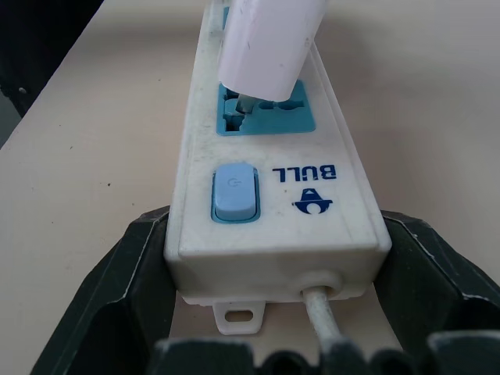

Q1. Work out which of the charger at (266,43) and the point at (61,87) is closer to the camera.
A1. the charger at (266,43)

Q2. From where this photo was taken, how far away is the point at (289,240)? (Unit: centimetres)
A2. 7.2 centimeters

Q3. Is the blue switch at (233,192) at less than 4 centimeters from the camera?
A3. no

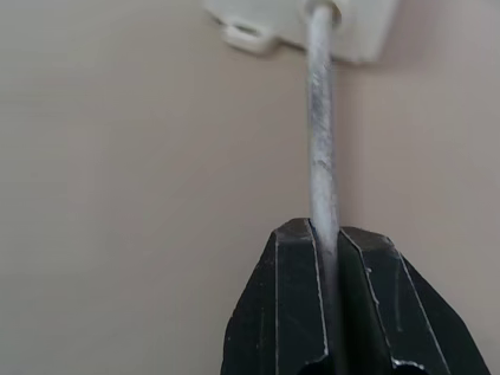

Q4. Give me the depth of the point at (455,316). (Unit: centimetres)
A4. 6.5 centimeters

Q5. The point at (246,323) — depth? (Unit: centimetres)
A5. 6.6 centimeters

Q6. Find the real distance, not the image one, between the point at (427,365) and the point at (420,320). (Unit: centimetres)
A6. 0.7 centimeters

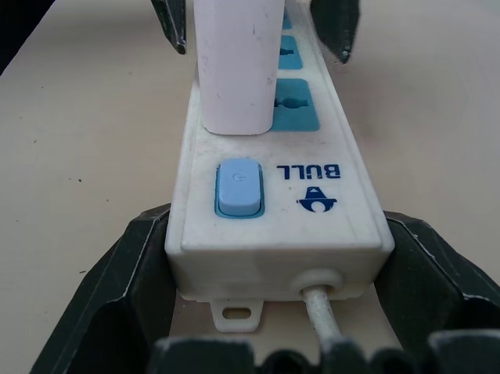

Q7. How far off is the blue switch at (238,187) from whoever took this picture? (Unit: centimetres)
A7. 7.7 centimeters

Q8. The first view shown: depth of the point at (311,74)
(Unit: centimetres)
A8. 11.9 centimeters

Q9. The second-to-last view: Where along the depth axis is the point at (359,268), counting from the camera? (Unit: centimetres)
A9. 7.3 centimeters

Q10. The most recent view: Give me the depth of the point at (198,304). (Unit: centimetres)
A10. 9.8 centimeters

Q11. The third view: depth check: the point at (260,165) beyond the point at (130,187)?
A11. no

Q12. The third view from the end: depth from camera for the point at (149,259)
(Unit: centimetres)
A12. 6.7 centimeters

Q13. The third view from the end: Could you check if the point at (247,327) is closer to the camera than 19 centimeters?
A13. yes

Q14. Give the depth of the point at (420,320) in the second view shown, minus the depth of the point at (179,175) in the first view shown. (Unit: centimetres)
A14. -2.3 centimeters

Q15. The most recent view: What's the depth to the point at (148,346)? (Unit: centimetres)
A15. 6.3 centimeters

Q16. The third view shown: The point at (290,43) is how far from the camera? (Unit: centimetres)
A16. 13.9 centimeters

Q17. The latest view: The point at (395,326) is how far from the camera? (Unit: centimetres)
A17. 7.6 centimeters

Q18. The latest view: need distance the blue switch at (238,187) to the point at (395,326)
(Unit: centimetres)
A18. 5.2 centimeters

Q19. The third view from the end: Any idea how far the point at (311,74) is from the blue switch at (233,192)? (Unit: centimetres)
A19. 6.8 centimeters

